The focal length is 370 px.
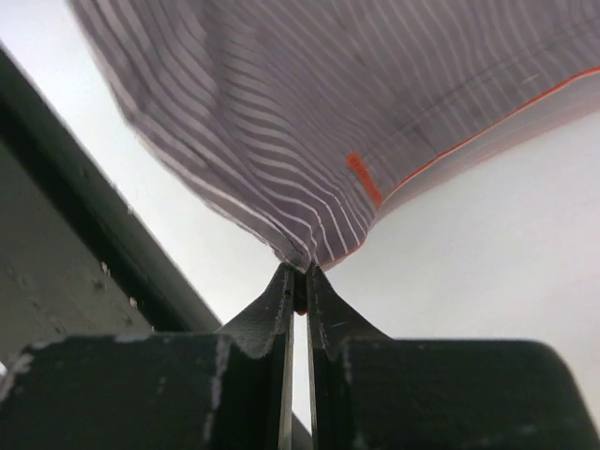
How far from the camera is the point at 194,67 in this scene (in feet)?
0.525

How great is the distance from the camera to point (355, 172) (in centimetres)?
19.6

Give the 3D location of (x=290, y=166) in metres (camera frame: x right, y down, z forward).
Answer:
(-0.006, -0.030, 0.175)

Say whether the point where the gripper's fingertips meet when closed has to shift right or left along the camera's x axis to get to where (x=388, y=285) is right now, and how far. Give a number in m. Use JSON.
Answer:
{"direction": "right", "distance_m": 0.056}

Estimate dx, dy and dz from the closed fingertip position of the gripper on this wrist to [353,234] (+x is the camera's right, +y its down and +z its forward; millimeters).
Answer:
(28, -13, 36)

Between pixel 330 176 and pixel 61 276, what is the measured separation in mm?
199

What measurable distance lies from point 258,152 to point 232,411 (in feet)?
0.479

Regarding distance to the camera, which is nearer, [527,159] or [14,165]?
[527,159]

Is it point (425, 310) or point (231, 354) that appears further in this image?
point (425, 310)

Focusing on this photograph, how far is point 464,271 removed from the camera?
218 millimetres

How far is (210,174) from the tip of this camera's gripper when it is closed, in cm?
5.5

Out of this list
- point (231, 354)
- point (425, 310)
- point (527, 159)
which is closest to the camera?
point (231, 354)

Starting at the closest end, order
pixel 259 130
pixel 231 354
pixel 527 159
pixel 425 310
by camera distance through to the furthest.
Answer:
pixel 231 354 → pixel 259 130 → pixel 527 159 → pixel 425 310

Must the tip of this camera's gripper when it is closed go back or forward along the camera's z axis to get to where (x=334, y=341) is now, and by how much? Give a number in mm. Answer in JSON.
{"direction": "back", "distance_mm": 81}

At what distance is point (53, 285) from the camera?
24.9 centimetres

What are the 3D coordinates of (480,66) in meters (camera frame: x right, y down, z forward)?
(0.094, -0.085, 0.187)

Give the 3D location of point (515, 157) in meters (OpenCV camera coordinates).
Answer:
(0.120, -0.039, 0.200)

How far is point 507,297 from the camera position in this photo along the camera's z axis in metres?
0.218

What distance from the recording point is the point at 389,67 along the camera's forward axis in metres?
0.189

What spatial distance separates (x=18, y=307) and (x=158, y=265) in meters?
0.113

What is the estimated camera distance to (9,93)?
0.225 meters

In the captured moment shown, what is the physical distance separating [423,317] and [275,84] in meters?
0.165

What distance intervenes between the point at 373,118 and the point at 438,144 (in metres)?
0.038

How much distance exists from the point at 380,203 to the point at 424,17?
97 millimetres

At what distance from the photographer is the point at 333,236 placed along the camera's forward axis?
179mm

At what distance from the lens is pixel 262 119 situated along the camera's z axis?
175mm

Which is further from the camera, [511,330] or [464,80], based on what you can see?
[511,330]
